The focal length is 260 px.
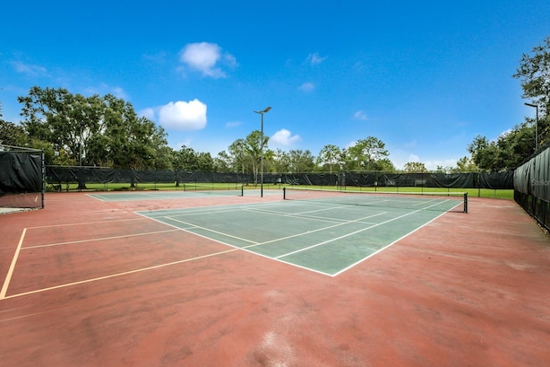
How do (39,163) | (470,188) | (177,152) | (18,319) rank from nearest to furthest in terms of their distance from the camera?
(18,319) → (39,163) → (470,188) → (177,152)

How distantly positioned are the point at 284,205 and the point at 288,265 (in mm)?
11362

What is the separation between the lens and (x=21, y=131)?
110 ft

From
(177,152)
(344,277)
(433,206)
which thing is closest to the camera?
(344,277)

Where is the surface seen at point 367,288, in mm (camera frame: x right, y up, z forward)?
(1454, -1642, 4081)

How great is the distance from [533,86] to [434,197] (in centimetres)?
1183

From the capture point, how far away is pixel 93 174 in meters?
27.9

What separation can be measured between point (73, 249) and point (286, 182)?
41653mm

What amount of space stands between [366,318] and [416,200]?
20323mm

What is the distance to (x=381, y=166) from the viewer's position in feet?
234

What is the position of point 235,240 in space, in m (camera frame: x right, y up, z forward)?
(-1.10, -1.56, 7.26)

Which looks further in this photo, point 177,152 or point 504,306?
point 177,152

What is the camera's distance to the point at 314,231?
8286mm

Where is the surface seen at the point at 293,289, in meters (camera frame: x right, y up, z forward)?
(0.29, -1.64, 4.05)

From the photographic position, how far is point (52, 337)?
2861 millimetres

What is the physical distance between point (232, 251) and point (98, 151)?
35.1 metres

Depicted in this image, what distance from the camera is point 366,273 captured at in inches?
186

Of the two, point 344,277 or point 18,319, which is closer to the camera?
point 18,319

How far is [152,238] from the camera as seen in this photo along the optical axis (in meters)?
7.47

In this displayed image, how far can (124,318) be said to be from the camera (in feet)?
10.7

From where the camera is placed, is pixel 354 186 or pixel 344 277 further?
pixel 354 186

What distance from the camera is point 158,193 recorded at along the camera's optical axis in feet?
89.2

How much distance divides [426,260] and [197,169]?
7158 centimetres
